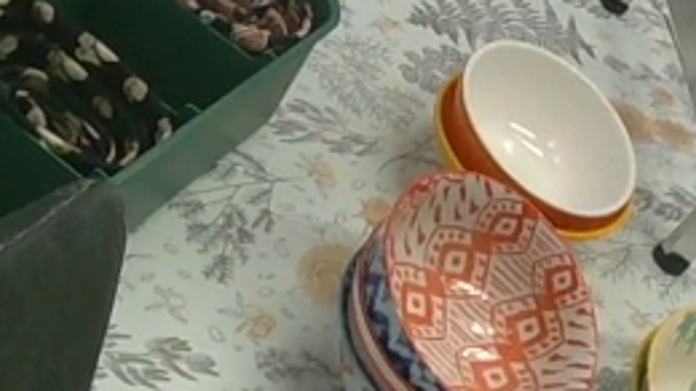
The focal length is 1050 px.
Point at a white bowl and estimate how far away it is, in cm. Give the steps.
Pixel: (544, 124)
Edge pixels: (473, 53), (625, 205)
Size in pixels = sqrt((625 - 473)**2 + (205 - 53)**2) = 215 px
Actual size ~ 11.9 cm
Distance from the camera = focal length * actual size / size in pixels = 1050 * 11.9 / 215 = 58.1 cm
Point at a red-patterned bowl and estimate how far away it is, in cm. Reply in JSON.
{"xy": [485, 279], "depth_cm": 50.0}
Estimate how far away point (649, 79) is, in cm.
78.9
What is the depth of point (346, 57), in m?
0.655
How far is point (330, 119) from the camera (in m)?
0.610
